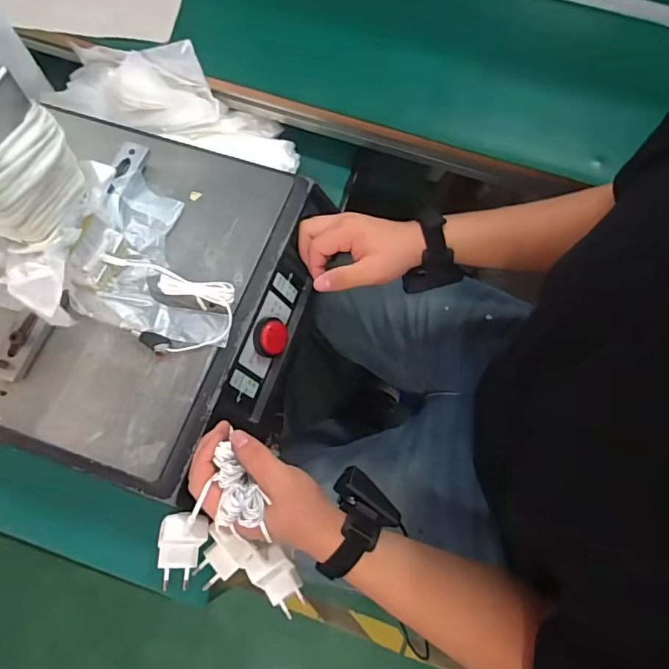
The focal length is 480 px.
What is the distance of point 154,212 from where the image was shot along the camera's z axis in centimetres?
51.9

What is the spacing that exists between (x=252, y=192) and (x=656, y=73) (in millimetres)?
545

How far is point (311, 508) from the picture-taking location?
1.389 ft

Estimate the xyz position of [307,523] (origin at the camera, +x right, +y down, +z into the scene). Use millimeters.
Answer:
(-23, 164, 417)

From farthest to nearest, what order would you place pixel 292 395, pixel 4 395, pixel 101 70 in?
pixel 292 395
pixel 101 70
pixel 4 395

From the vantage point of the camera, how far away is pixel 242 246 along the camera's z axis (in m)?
0.522

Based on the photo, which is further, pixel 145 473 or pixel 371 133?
pixel 371 133

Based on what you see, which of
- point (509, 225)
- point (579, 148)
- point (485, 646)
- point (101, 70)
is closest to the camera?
point (485, 646)

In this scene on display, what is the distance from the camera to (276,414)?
2.884 feet

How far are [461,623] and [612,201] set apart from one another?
0.422m

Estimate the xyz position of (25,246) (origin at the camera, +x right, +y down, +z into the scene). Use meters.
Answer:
(-0.255, -0.072, 0.396)

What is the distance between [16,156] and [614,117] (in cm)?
63.8

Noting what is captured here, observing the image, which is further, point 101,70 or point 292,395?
point 292,395

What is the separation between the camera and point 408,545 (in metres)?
0.462

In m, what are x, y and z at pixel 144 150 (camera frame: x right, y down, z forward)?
(-0.212, -0.206, 0.536)

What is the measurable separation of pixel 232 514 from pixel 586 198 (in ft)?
1.506

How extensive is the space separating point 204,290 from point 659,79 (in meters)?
0.629

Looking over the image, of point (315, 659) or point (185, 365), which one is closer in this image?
point (185, 365)

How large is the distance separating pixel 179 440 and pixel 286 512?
122 millimetres

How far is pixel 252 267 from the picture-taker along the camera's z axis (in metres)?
0.516

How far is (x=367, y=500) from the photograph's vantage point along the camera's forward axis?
47.2 cm

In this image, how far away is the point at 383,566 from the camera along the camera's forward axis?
441 millimetres

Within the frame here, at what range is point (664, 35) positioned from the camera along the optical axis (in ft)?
2.131
